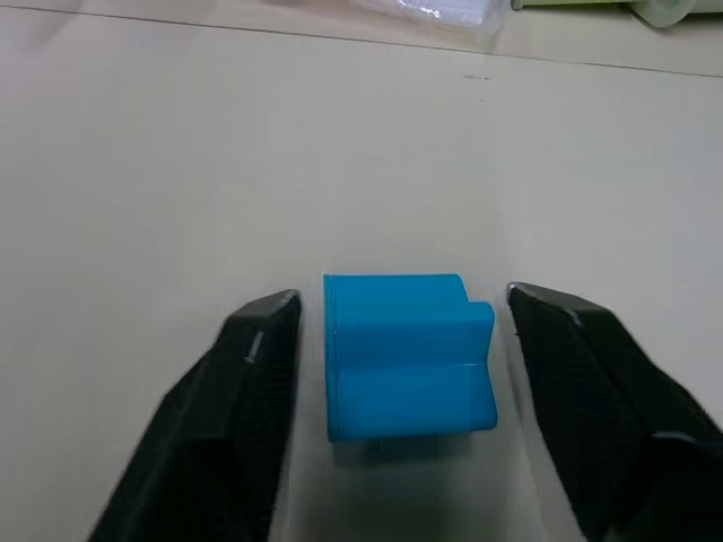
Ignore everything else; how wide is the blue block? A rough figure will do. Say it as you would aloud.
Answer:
thirty-one millimetres
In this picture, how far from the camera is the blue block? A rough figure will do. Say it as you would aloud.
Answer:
eighty-three millimetres
